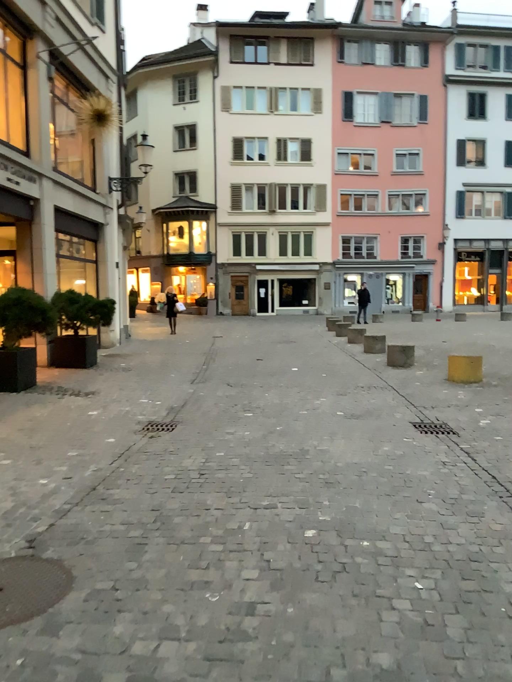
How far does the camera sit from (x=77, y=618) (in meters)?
2.51

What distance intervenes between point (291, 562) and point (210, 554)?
1.45ft

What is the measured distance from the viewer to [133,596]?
266 cm

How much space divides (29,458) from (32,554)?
192 cm

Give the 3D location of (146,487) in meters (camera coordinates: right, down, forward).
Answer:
(-0.81, 1.15, 4.25)

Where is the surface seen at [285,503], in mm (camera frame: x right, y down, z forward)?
(205, 1145, 3832)

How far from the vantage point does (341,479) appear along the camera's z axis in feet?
14.2

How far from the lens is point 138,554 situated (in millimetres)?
3123

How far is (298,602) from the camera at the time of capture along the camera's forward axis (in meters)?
2.56

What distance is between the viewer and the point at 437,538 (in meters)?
3.26

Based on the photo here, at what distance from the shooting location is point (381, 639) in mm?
2268

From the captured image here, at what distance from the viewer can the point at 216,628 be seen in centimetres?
237

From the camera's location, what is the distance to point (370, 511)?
3.67 meters

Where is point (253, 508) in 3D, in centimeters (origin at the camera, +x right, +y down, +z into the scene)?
(-1, 115, 375)
